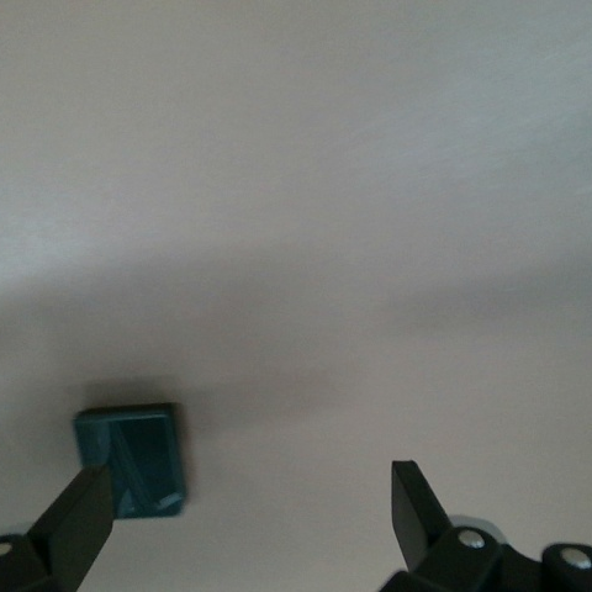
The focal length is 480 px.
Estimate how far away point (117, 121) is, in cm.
31.2
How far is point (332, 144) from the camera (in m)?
0.303
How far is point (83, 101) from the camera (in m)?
0.311
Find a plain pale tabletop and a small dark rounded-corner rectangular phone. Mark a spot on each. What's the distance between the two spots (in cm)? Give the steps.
Plain pale tabletop: pixel (353, 210), depth ≈ 31.0 cm
Small dark rounded-corner rectangular phone: pixel (138, 458), depth ≈ 33.7 cm
Gap across the image ≈ 22.6 cm
Depth gap = 33.7 - 31.0 = 2.7 cm
Distance = sqrt(gap across the image^2 + depth gap^2) = sqrt(22.6^2 + 2.7^2) = 22.8 cm
